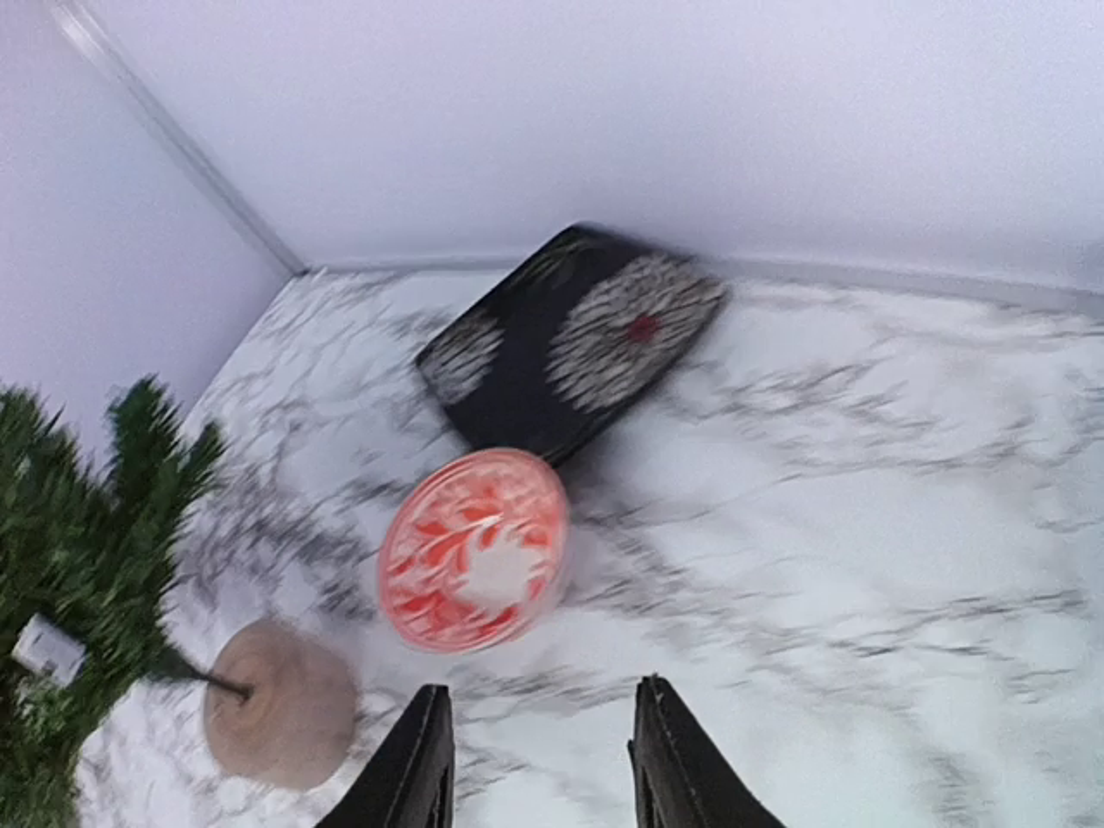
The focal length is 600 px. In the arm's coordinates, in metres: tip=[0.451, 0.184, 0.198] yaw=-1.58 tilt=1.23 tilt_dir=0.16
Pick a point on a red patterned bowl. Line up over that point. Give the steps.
Red patterned bowl: pixel (473, 564)
Going straight down, the gripper lands at: (728, 781)
Offset right in the picture: about -0.126 m
Offset up in the picture: about 0.138 m
Picture right, in the arm's axes = (cos(yaw), sin(yaw)) = (cos(-1.58), sin(-1.58)) = (-0.009, -1.000)
Picture up, in the arm's axes = (-sin(yaw), cos(yaw)) = (1.000, -0.009)
Move = offset right * picture right + offset up * picture up = -0.126 * (-0.009, -1.000) + 0.138 * (1.000, -0.009) = (0.139, 0.125) m
New position = tip + move = (0.451, 0.184) + (0.139, 0.125) = (0.590, 0.309) m
Length of the move = sqrt(0.139^2 + 0.125^2) = 0.187 m
Lined up already (within 0.02 m)? 0.187 >= 0.02, so no
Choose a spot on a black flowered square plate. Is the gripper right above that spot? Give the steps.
Black flowered square plate: pixel (545, 361)
Going straight down, the gripper lands at: (728, 781)
Offset right in the picture: about -0.078 m
Offset up in the picture: about 0.291 m
Picture right, in the arm's axes = (cos(yaw), sin(yaw)) = (cos(-1.58), sin(-1.58)) = (-0.009, -1.000)
Picture up, in the arm's axes = (-sin(yaw), cos(yaw)) = (1.000, -0.009)
Move = offset right * picture right + offset up * picture up = -0.078 * (-0.009, -1.000) + 0.291 * (1.000, -0.009) = (0.292, 0.075) m
New position = tip + move = (0.451, 0.184) + (0.292, 0.075) = (0.743, 0.259) m
Length of the move = sqrt(0.292^2 + 0.075^2) = 0.301 m
Lined up (within 0.02 m)? 0.301 >= 0.02, so no
